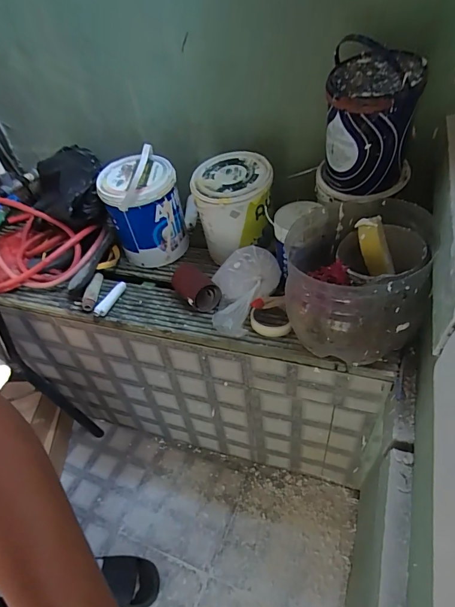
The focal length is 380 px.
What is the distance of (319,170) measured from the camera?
2.617 feet

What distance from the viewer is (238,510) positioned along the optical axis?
0.97 meters

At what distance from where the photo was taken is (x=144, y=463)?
3.608 feet

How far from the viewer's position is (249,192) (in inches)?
30.96

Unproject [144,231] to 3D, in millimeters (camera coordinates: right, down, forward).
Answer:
(-185, -150, 879)

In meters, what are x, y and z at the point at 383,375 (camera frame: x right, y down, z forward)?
(0.280, 0.133, 0.659)

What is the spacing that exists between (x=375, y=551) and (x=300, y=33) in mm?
1077

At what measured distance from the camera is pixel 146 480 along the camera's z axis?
105.7 cm

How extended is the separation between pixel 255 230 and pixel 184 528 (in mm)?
797

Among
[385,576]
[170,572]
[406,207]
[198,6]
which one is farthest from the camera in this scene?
[170,572]

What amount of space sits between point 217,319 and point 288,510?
23.23 inches

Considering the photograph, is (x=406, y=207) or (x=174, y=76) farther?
(x=174, y=76)

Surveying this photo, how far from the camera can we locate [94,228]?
0.94 meters

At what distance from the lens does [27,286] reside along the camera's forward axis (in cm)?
92.9

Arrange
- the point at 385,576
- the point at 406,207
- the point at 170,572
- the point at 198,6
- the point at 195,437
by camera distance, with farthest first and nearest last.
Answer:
the point at 195,437 > the point at 170,572 > the point at 198,6 > the point at 406,207 > the point at 385,576

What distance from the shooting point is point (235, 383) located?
826 millimetres

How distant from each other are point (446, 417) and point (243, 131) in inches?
29.68

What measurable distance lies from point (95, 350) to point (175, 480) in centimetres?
46.0

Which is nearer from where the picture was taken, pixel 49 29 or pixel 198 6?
pixel 198 6

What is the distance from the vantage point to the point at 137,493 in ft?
3.38

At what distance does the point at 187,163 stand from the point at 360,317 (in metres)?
0.62

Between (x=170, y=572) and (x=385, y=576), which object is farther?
(x=170, y=572)

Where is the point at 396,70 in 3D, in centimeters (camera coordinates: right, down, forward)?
(24.1, -32.2, 59.4)
